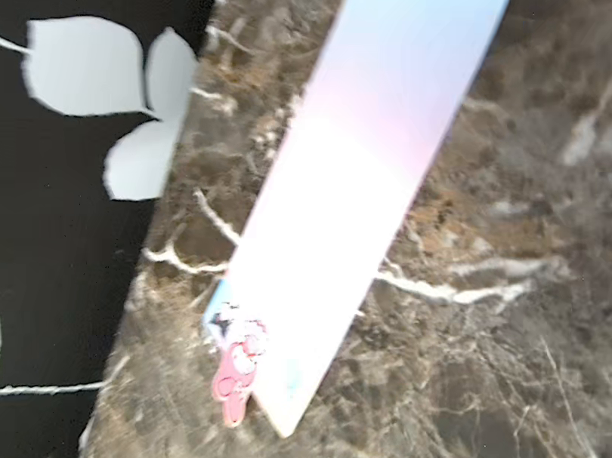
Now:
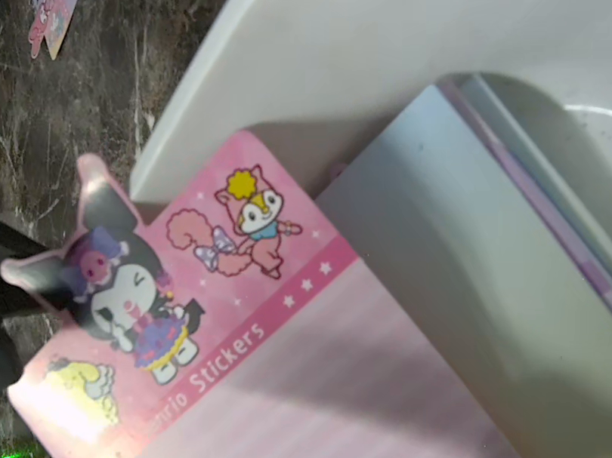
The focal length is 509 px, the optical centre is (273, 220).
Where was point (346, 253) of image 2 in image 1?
out of view
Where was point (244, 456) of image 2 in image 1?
out of view
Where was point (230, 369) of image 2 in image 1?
out of view
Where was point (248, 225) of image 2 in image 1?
out of view
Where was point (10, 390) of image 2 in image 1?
out of view
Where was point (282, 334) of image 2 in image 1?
out of view
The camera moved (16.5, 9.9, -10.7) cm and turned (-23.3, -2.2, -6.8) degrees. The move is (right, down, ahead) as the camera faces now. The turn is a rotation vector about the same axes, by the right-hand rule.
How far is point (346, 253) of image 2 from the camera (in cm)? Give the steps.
Same point in image 1: out of view, so can't triangulate
Depth by eye ~ 10.0 cm
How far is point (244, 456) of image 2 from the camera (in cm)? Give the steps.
Same point in image 1: out of view, so can't triangulate
Depth by eye ~ 11.0 cm
